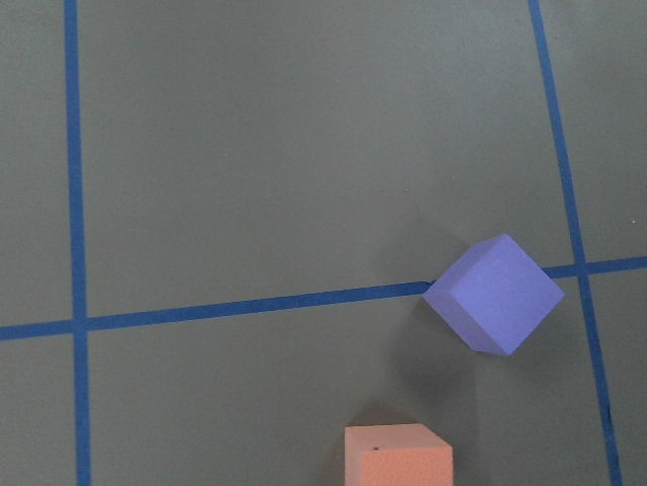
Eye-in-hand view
The camera depth at the spot at pixel x=613, y=108 is 41.9 cm.
The camera depth at the spot at pixel x=297, y=92 is 38.9 cm.
Relative to the camera, the spot at pixel x=512, y=156 sits at a depth of 40.2 cm.
Looking through the camera, the spot at pixel x=460, y=198 is about 39.3 cm away.
From the lens, the spot at pixel x=449, y=333 is about 37.6 cm away.
The spot at pixel x=367, y=73 lies at roughly 39.8 cm from the camera.
In this image, the depth of the spot at pixel x=374, y=226 is roughly 38.2 cm.
